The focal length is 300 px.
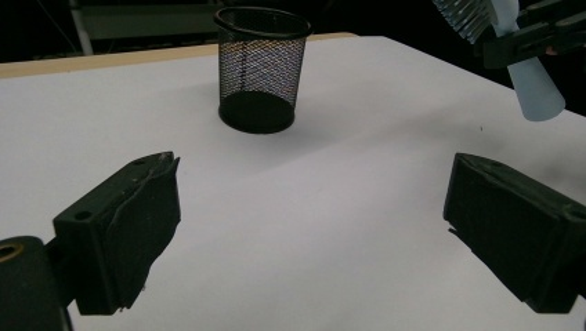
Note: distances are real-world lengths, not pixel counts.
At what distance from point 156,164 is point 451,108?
434 mm

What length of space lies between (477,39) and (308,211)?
0.19 meters

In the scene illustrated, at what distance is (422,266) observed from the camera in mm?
208

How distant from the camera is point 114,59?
429 mm

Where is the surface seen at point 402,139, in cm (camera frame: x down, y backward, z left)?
(-2.9, -33.6, -12.4)

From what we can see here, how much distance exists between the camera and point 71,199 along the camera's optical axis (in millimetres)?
210

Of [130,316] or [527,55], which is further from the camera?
[527,55]

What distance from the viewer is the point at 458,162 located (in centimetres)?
8.9

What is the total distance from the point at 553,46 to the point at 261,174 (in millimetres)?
242

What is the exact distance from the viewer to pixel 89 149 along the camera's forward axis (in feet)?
0.83

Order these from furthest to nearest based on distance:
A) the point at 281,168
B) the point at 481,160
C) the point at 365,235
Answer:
the point at 281,168, the point at 365,235, the point at 481,160

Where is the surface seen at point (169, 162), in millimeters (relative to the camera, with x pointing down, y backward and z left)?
(-1, -88, 36)

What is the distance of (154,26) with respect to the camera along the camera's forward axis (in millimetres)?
1456

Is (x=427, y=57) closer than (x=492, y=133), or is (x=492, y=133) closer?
(x=492, y=133)

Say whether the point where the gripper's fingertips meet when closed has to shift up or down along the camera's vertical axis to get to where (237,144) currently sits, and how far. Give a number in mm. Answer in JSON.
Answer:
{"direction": "up", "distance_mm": 22}

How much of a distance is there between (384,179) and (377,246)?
0.08 m

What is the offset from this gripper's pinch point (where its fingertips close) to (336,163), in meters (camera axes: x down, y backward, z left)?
(-0.004, -0.175, -0.032)

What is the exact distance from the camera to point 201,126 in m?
0.30

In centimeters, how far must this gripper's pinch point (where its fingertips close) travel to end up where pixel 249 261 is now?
10.8

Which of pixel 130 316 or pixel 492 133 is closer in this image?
pixel 130 316

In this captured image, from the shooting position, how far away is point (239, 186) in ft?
0.80

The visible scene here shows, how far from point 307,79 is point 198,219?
28.2cm

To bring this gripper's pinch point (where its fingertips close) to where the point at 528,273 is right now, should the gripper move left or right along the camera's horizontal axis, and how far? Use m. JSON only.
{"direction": "right", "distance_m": 0.045}

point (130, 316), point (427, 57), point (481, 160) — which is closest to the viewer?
point (481, 160)

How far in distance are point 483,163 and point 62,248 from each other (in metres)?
0.10

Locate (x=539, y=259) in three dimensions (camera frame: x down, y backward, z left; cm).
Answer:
(2.1, -6.6, -5.5)

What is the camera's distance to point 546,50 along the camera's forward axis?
8.76 inches
